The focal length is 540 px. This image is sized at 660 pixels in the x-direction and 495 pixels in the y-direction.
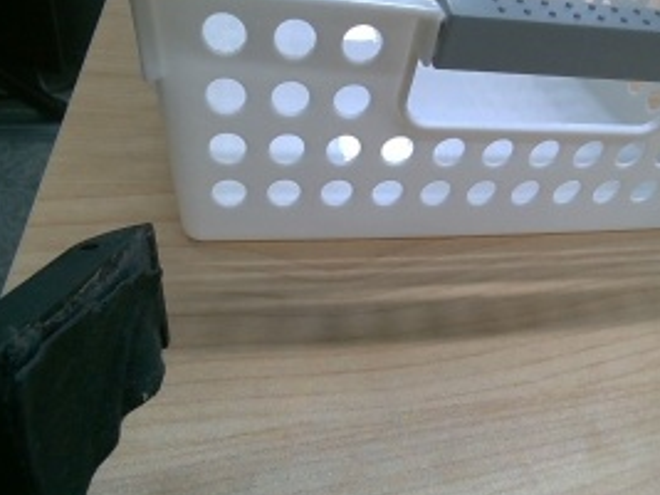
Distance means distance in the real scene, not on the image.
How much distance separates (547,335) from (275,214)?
8.9cm

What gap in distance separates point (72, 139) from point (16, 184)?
3.616 feet

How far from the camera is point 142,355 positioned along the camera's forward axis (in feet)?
0.272

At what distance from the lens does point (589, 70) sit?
0.400 ft

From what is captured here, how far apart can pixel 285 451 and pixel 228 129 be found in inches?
3.12

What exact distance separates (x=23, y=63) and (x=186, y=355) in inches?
55.90

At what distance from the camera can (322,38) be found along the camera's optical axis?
0.119 meters

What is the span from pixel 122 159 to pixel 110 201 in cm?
2.2

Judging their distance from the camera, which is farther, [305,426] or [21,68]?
[21,68]

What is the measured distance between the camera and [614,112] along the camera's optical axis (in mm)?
242

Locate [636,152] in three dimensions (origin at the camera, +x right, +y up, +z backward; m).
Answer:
(0.096, 0.030, -0.160)

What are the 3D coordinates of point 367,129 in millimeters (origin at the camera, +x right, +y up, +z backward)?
(10, 31, -142)

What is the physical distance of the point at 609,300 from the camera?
0.168m

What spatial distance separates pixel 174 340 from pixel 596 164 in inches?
5.34

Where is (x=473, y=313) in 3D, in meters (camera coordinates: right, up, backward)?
(0.043, -0.020, -0.159)

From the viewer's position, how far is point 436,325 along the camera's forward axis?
0.508 feet

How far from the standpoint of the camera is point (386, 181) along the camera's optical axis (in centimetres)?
15.7

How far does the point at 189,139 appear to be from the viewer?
5.50 inches

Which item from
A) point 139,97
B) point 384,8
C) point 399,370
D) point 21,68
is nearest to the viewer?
point 384,8

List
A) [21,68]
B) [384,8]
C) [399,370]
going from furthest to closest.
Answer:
[21,68] > [399,370] > [384,8]

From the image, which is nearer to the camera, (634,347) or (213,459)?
(213,459)

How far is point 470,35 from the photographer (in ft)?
0.369
